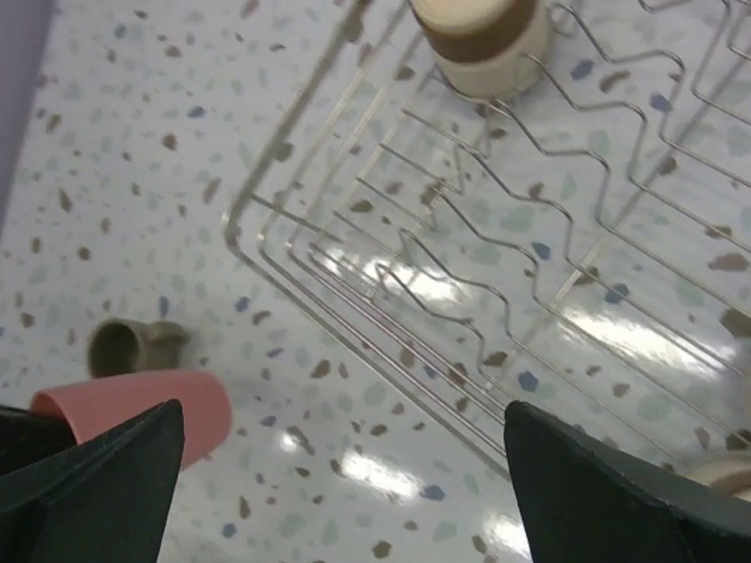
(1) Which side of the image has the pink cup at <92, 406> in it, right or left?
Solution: Left.
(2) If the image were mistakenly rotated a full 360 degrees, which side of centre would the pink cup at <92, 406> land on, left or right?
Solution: Left.
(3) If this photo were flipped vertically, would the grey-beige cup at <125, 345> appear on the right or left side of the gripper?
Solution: Left.
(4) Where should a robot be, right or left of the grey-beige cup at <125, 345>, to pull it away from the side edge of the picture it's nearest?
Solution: Right.
